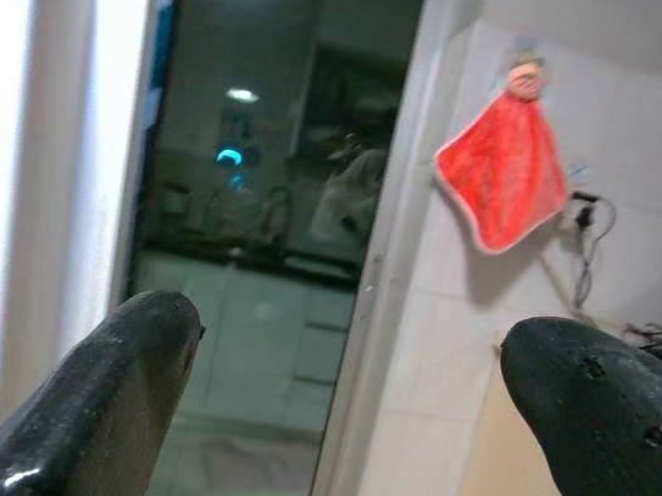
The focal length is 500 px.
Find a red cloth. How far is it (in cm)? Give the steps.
Position in the image: (507, 167)
Opposite edges: (483, 109), (547, 220)
Span in pixels = √((547 − 483)² + (220 − 109)²) = 128 px
Physical span ≈ 23.8 cm
Depth = focal length × physical span / span in pixels = 500 × 23.8 / 128 = 93.0 cm
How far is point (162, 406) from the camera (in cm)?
8.0
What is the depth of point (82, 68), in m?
0.247
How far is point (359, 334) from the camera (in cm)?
103.0
